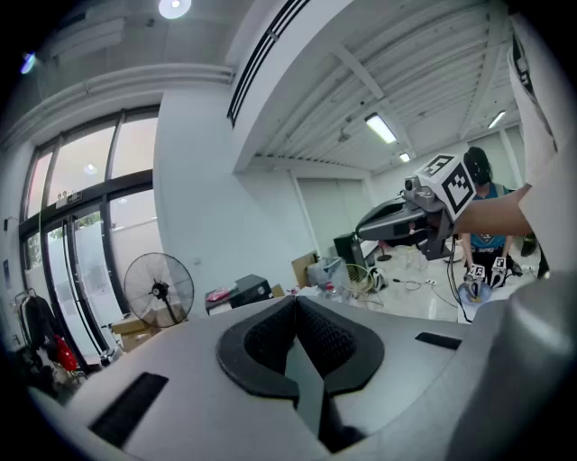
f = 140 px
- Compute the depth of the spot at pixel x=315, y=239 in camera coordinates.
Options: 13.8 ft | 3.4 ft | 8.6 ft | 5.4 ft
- 8.6 ft
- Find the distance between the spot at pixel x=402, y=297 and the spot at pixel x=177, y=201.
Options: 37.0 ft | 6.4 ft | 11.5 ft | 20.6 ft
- 11.5 ft
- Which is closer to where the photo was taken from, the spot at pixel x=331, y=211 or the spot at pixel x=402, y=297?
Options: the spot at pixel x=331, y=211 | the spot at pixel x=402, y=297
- the spot at pixel x=402, y=297
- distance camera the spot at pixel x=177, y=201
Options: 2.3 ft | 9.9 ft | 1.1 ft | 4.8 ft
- 4.8 ft
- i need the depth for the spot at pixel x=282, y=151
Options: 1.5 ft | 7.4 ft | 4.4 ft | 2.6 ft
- 7.4 ft
